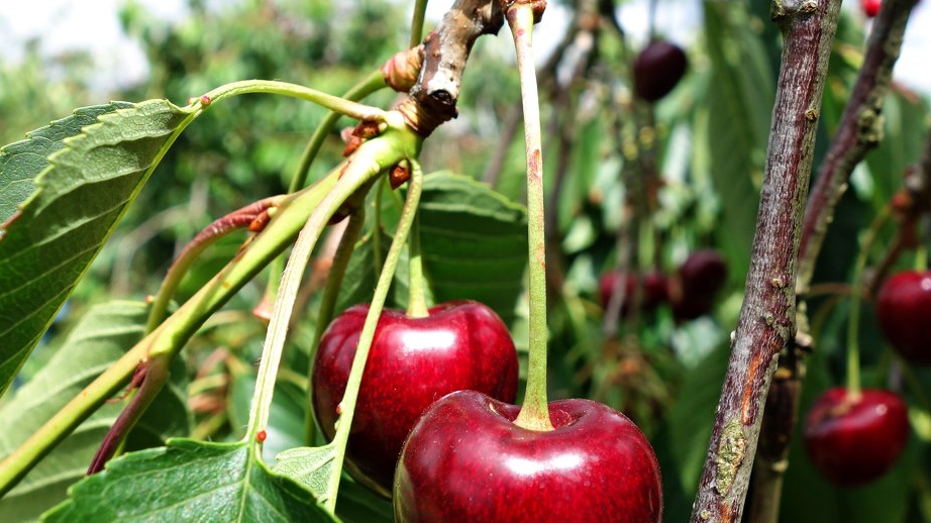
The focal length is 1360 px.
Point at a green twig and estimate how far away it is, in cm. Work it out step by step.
Position in the image: (538, 225)
Edges: (527, 4), (541, 429)
Apparent span = sqrt((541 - 527)^2 + (429 - 4)^2) = 425 px
Physical span ≈ 4.2 cm
Depth = focal length * physical span / apparent span = 1360 * 4.2 / 425 = 13.4 cm
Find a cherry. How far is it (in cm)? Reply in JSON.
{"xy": [527, 522], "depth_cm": 12.5}
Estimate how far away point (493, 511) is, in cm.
12.5
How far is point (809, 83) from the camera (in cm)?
12.7
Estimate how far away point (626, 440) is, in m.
0.13
